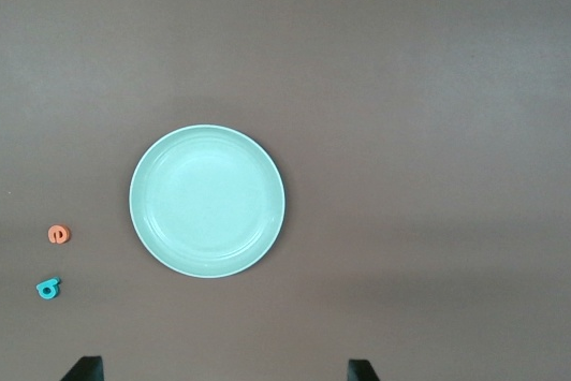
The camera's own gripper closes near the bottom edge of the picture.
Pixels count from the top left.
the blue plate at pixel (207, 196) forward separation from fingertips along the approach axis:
39.2 cm
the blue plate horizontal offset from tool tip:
5.0 cm to the left
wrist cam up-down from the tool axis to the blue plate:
4.2 cm up
